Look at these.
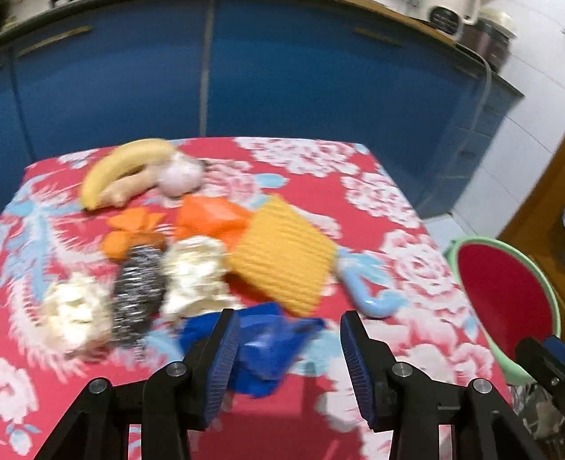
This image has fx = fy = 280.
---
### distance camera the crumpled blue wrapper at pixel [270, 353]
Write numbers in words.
Six inches.

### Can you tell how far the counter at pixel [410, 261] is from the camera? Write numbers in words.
Eleven inches.

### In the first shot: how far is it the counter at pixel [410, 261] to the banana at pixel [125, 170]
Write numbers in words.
Fourteen inches.

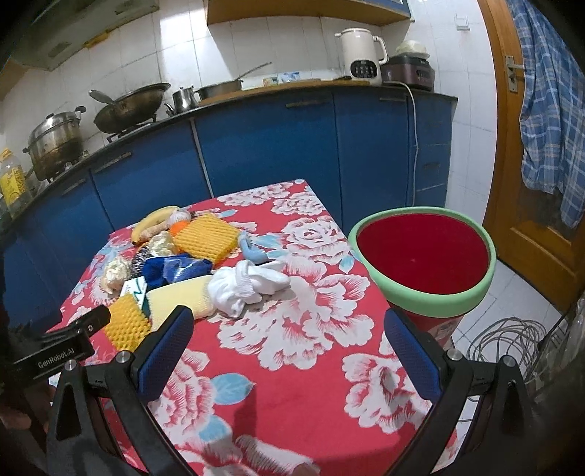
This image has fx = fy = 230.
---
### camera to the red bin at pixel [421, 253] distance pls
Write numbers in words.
Sixteen inches.

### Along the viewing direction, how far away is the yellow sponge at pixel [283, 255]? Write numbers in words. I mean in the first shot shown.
Eight inches.

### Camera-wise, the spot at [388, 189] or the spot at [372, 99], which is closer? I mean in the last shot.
The spot at [372, 99].

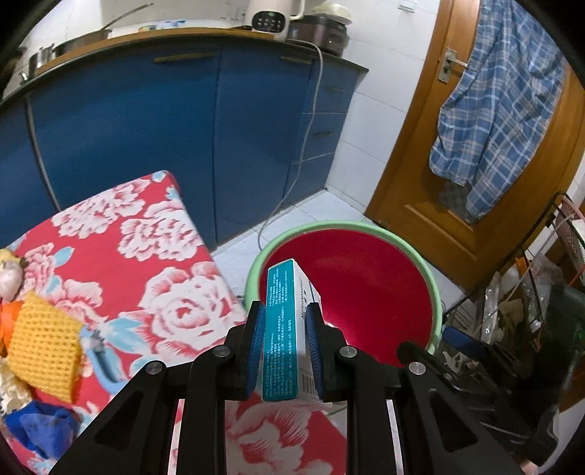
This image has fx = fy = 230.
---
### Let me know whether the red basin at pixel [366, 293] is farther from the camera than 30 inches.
No.

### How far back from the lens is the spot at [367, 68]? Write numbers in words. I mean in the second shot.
Twenty-eight inches.

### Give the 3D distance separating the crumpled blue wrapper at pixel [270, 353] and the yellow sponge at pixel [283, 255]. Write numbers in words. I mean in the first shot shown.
Three inches.

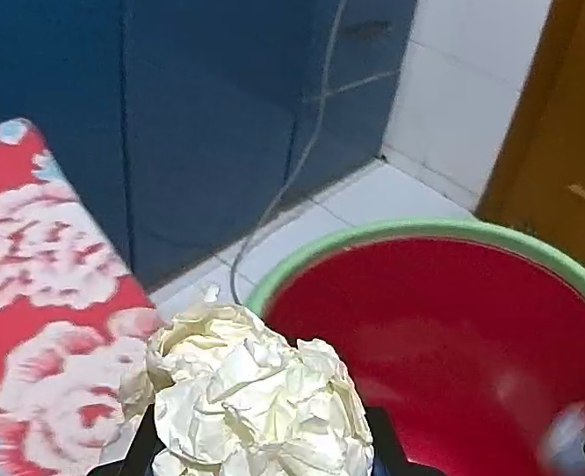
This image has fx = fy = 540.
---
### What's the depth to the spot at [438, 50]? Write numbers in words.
Forty-six inches.

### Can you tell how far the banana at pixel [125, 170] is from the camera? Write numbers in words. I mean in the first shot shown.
Eleven inches.

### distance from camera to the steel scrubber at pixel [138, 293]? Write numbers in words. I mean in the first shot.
Seven inches.

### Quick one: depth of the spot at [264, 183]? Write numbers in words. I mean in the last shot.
Forty-one inches.

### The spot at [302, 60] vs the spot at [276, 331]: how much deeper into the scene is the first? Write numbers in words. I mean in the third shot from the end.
Thirty inches.

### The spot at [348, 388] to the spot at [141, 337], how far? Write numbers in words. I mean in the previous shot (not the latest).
Seven inches.

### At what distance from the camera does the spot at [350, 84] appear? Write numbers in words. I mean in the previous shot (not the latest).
Thirty-three inches.

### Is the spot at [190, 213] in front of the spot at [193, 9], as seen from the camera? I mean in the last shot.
No.

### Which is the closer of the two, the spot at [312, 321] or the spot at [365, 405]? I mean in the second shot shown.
The spot at [365, 405].

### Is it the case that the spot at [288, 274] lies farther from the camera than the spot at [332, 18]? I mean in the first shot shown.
No.

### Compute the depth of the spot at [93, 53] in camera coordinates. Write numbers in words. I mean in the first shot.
Twelve inches.

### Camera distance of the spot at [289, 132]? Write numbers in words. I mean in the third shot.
Thirty-one inches.

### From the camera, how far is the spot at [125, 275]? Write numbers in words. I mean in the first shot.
Seven inches.

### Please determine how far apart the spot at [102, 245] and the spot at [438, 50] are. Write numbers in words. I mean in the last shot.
Forty-three inches.

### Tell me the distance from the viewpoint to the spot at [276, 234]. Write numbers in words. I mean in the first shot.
Eight inches.

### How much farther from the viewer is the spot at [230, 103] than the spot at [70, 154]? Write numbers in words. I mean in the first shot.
Seven inches.

